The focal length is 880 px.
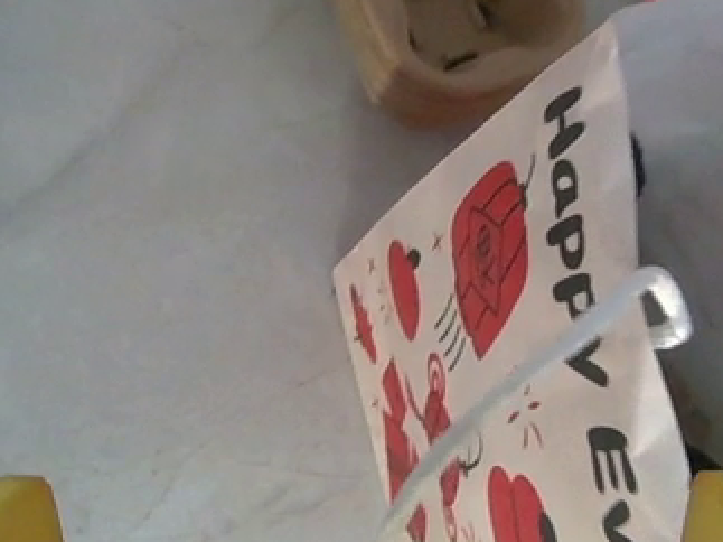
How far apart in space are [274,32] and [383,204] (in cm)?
10.9

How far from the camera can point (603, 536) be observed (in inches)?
7.74

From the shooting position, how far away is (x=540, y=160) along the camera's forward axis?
0.21m

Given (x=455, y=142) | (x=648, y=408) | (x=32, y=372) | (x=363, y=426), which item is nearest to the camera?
(x=648, y=408)

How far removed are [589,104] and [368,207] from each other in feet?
0.86

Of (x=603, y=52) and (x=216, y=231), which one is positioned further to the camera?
(x=216, y=231)

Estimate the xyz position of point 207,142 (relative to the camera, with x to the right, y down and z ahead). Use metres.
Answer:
(-0.077, -0.065, 0.437)

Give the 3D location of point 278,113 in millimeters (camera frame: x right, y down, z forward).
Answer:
(-43, -82, 449)

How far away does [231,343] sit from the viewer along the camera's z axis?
419 mm

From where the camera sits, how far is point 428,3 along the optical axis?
43.5cm

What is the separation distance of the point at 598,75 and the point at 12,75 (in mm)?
328

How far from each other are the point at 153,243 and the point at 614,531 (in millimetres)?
284

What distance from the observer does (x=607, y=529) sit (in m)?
0.19

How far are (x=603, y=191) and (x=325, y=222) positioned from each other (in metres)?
0.27

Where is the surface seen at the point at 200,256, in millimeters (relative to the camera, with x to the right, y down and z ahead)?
(-77, -8, 425)

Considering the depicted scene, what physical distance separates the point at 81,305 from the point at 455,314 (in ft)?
0.68

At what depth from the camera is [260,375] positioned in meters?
0.42

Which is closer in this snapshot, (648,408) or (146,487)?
(648,408)

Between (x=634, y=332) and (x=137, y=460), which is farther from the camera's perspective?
(x=137, y=460)

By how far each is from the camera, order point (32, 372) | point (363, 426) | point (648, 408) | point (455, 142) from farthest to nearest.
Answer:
point (455, 142) → point (363, 426) → point (32, 372) → point (648, 408)

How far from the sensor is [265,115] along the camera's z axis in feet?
1.47

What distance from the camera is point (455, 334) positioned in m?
0.27

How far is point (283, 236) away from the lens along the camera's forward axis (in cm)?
43.6
